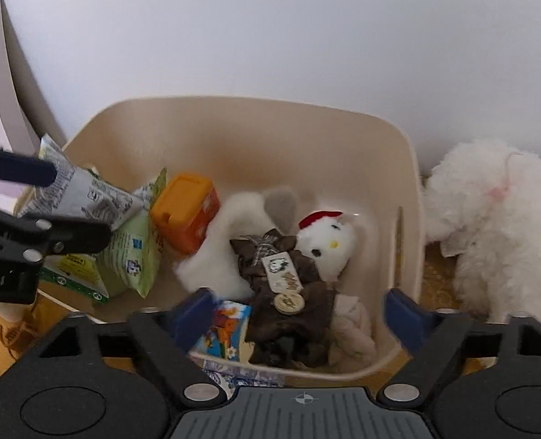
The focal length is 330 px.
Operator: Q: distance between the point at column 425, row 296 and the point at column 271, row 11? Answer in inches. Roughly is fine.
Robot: Approx. 11 in.
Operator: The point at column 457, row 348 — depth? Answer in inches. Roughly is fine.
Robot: Approx. 3 in.
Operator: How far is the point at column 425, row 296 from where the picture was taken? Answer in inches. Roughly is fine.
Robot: Approx. 11 in.
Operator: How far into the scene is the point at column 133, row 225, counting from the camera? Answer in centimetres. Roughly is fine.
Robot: Approx. 25 cm.
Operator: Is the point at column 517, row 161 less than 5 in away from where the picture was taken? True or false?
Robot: False.
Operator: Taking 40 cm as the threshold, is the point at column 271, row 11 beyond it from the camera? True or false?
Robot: False.
